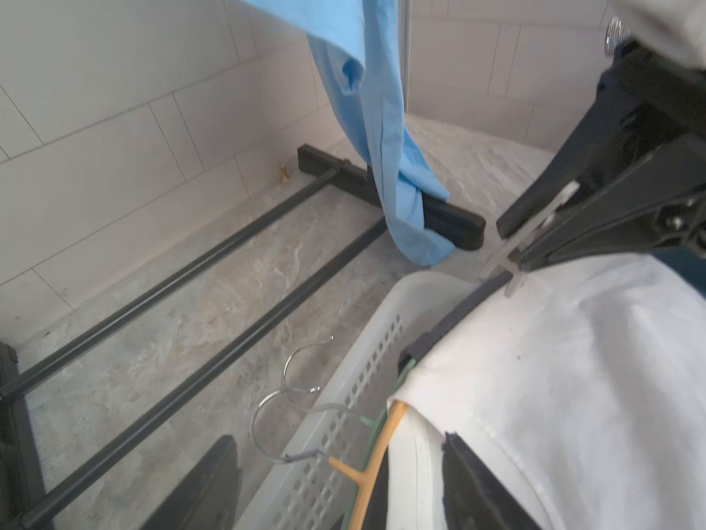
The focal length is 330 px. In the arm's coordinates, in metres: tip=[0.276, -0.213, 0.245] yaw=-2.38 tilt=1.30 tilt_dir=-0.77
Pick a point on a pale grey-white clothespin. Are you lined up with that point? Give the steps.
Pale grey-white clothespin: at (541, 218)
Where the gripper would land, going straight down: (366, 523)
Gap right in the image ≈ 0.109 m
Gap up in the image ≈ 0.112 m
Image right, in the arm's axes = (cos(yaw), sin(yaw)) = (cos(-2.38), sin(-2.38)) = (-0.724, -0.690)
Image up, in the arm's axes = (-sin(yaw), cos(yaw)) = (0.690, -0.724)
Move = gap right * image right + gap up * image up = 0.109 * (-0.724, -0.690) + 0.112 * (0.690, -0.724) = (-0.002, -0.156) m
New position = tip + move = (0.276, -0.213) + (-0.002, -0.156) = (0.274, -0.369) m
Length of the move = sqrt((-0.002)^2 + (-0.156)^2) = 0.156 m
Lined up (within 0.02 m)? 0.156 >= 0.02, so no
